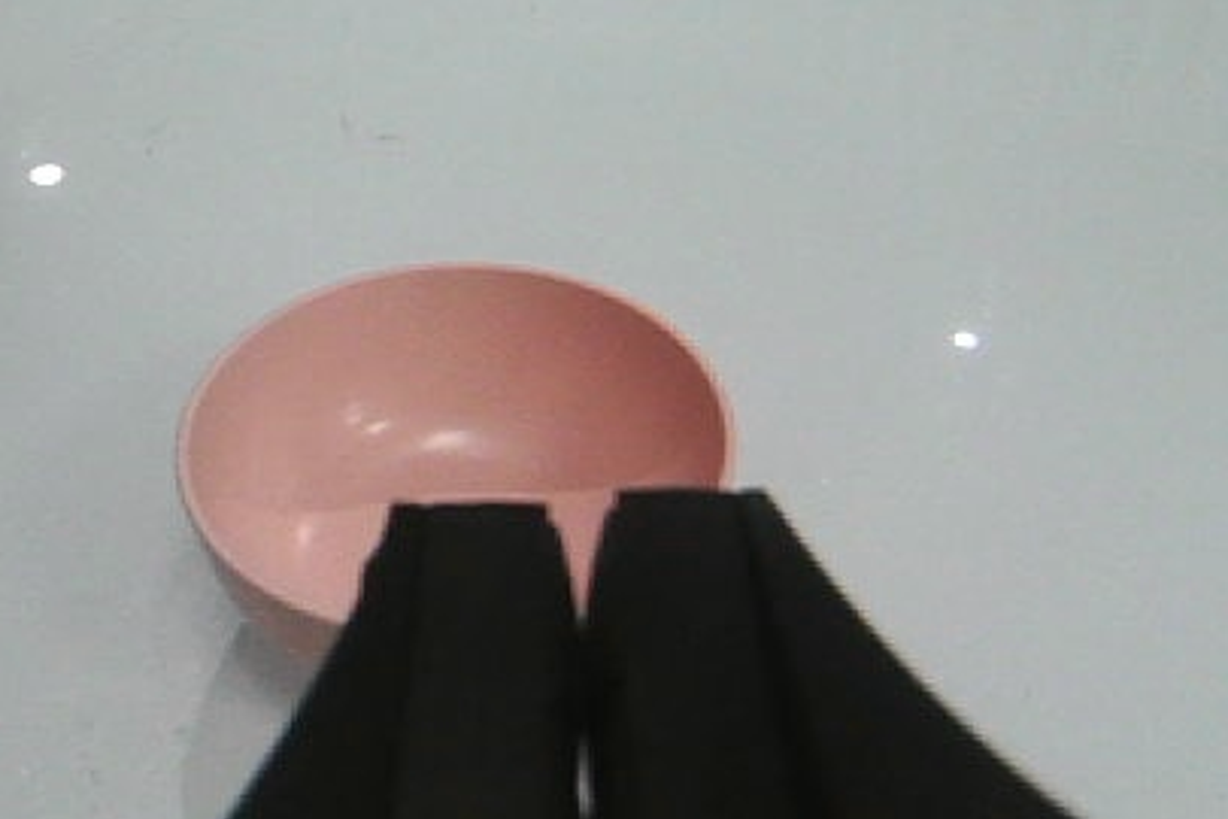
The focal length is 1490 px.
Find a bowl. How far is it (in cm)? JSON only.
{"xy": [422, 386], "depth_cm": 41.1}
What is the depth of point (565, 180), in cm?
56.3
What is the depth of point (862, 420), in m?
0.452
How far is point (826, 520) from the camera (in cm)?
41.5
